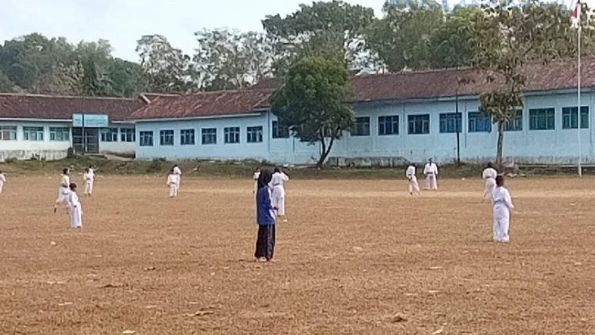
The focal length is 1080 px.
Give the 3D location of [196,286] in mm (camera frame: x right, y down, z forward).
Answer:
(-1101, 1288, 11820)

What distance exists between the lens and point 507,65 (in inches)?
1948

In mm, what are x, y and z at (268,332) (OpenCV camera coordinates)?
(-239, 1348, 8858)

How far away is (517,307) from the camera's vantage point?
9901mm

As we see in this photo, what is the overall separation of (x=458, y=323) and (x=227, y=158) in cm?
5536

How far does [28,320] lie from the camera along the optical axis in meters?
9.63

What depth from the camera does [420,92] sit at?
181ft

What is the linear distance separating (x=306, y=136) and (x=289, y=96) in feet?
7.82

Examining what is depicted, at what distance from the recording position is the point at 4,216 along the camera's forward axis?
24.7 metres

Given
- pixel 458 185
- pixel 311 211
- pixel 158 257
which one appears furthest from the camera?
pixel 458 185

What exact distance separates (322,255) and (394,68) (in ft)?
177

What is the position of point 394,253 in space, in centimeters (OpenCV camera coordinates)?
(135, 120, 1501)

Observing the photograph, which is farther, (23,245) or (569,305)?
(23,245)

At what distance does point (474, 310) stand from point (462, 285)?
1745 millimetres

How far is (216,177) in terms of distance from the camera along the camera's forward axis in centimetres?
5522

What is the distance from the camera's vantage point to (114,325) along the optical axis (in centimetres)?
933

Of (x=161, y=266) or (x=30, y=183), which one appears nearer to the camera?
(x=161, y=266)

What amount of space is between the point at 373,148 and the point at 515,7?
38.6 feet

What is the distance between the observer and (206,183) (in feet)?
158

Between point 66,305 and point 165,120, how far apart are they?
187 feet

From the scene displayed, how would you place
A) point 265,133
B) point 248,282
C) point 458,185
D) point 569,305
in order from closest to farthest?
point 569,305, point 248,282, point 458,185, point 265,133

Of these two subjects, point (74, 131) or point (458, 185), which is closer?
point (458, 185)

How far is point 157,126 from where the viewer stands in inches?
2671
